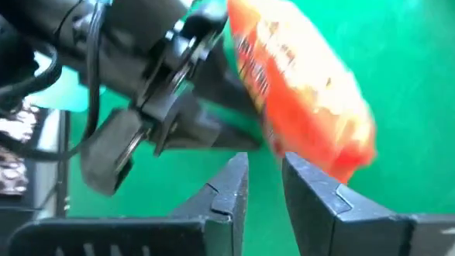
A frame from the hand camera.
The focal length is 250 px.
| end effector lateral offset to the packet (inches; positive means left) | -0.6 |
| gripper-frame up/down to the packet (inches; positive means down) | -1.2 |
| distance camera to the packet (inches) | 5.0 |
